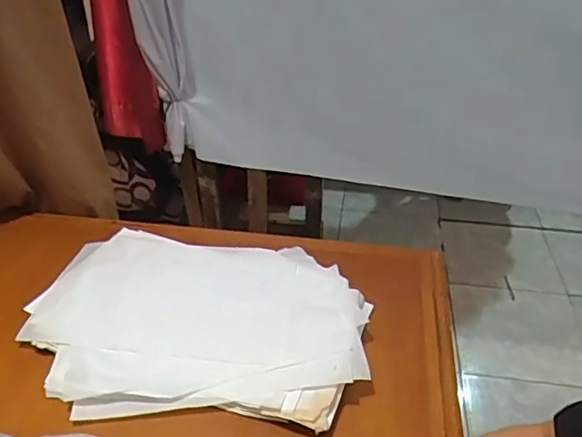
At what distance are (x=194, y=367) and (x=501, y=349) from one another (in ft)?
4.347

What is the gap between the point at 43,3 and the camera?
0.808 meters

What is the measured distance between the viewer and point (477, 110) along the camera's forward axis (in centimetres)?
101.6

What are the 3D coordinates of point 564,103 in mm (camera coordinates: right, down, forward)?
(530, -223, 1071)

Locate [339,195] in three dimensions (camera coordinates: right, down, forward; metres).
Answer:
(0.208, -0.099, 2.356)

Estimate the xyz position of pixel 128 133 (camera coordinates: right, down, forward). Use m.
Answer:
(-0.464, -0.242, 1.565)

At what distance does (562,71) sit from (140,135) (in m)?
1.082

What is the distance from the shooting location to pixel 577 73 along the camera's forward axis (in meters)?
0.991

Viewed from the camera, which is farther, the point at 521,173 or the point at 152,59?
the point at 521,173

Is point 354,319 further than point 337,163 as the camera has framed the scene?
No

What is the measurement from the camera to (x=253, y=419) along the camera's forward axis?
0.616m

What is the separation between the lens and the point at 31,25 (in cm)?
80.2

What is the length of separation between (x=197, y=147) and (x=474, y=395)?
1.061m

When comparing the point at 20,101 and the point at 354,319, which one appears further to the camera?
the point at 20,101

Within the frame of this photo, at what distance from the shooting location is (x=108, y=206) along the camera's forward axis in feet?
3.343

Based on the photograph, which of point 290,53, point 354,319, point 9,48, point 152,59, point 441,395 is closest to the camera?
point 441,395

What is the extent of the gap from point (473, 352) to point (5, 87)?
1.450 meters

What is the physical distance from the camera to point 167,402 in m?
0.629

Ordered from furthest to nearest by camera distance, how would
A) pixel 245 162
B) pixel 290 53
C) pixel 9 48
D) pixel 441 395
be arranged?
pixel 245 162, pixel 290 53, pixel 9 48, pixel 441 395

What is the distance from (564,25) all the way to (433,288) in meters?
0.480

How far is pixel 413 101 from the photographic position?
0.956m

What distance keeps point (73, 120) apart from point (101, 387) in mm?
480

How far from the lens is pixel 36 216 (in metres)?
0.931
